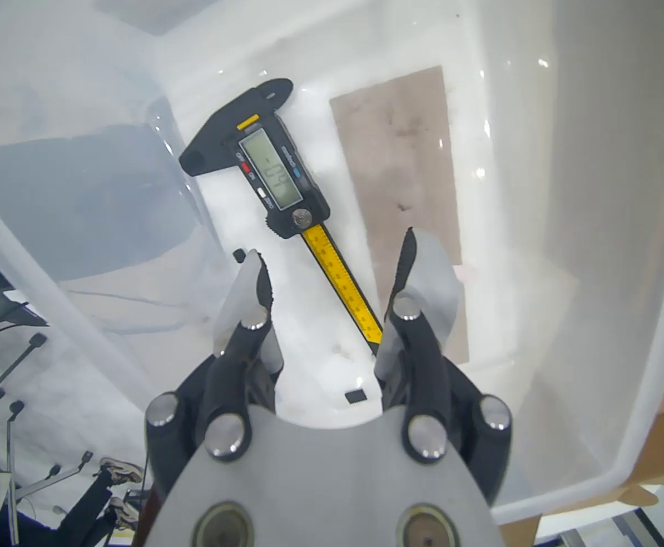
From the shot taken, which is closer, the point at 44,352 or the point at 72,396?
the point at 44,352

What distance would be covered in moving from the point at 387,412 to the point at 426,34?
0.160 metres

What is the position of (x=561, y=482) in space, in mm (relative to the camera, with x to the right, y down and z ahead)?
(140, 128, 156)

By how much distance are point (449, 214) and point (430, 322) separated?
0.326 ft

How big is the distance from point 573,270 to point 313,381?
0.202 m

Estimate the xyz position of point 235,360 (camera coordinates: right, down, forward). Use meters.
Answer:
(-0.027, 0.024, 0.075)

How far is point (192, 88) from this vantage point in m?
0.125

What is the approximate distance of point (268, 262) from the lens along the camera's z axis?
175 millimetres

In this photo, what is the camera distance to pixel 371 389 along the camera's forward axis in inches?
9.43

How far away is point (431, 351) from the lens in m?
0.075

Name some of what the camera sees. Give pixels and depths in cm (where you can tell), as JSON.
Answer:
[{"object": "digital caliper", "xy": [278, 180], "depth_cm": 13.5}, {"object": "clear plastic bin", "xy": [634, 362]}]

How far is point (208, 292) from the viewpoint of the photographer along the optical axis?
0.186 metres

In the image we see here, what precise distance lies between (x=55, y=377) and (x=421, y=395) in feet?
6.032

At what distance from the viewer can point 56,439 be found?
1.457 metres

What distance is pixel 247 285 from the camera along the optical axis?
9.9cm

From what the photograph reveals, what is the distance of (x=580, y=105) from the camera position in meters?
0.116

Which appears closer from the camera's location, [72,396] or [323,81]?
[323,81]

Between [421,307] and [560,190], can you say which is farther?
[560,190]
